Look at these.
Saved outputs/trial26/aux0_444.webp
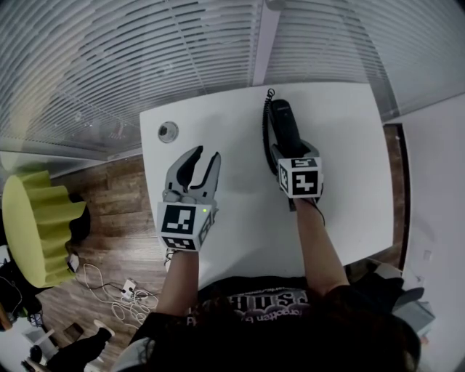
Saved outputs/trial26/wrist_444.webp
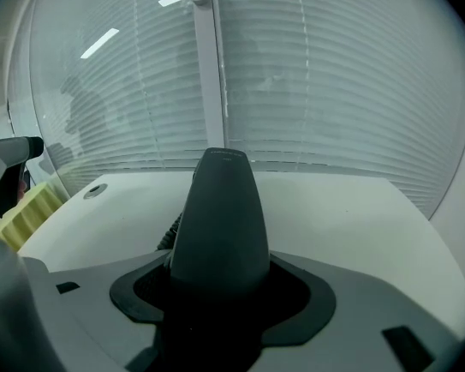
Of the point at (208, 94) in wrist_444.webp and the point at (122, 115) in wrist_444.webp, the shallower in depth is the point at (208, 94) in wrist_444.webp.
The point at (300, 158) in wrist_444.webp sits 264 millimeters from the camera.
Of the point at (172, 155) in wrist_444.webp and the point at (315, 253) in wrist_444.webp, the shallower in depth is the point at (315, 253) in wrist_444.webp.
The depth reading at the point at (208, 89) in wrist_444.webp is 199 millimeters.
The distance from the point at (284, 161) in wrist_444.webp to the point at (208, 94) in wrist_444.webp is 204 millimeters.
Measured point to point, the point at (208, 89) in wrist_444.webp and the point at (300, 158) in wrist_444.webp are 232 millimeters apart.
